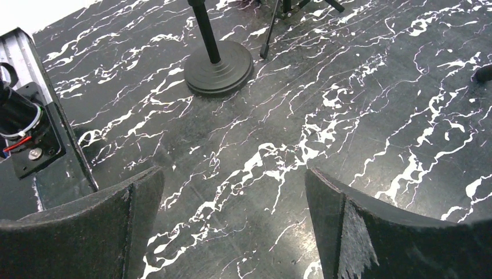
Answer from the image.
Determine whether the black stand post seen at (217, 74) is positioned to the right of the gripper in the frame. No.
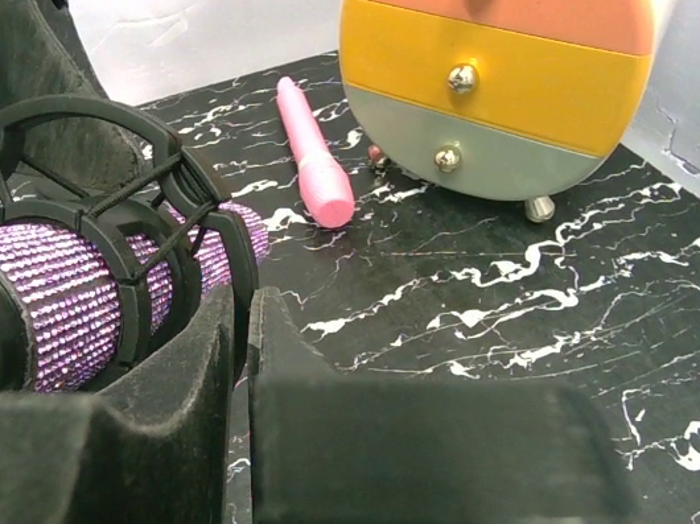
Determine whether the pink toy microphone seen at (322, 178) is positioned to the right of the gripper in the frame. Yes.
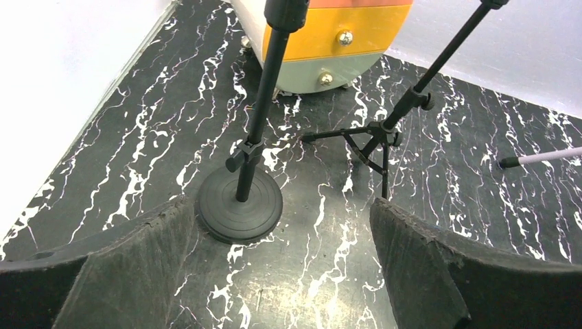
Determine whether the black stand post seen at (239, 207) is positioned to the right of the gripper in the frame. No.
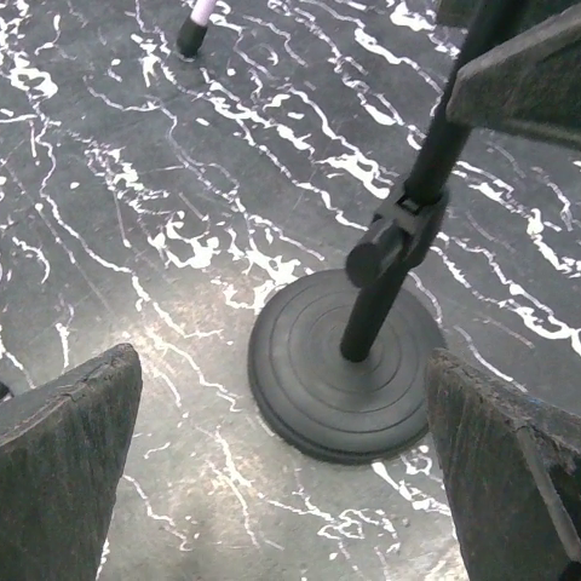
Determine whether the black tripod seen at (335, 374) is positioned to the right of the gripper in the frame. Yes.
